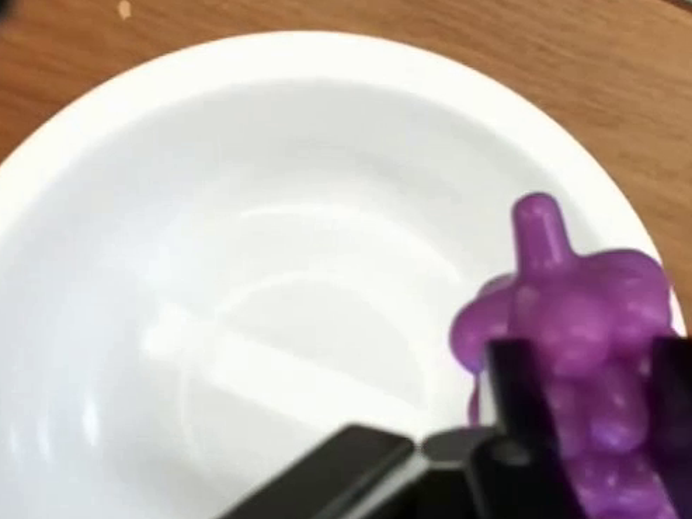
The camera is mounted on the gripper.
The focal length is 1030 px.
Find the depth of the bowl at [91, 250]. Measure in centimeters. No need to be exact. Answer in a sentence.
Answer: From the viewpoint of this photo, the bowl at [91, 250] is 30 cm away.
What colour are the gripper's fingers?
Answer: The gripper's fingers are black.
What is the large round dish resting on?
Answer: The dish is resting on a wooden surface.
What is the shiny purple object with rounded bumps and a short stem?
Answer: A toy bunch of grapes
How far is the spot at pixel [674, 403] from the bowl at [91, 250], in centimeters? No need to be exact. Answer in a sentence.
Answer: The spot at pixel [674, 403] and the bowl at [91, 250] are 19 cm apart.
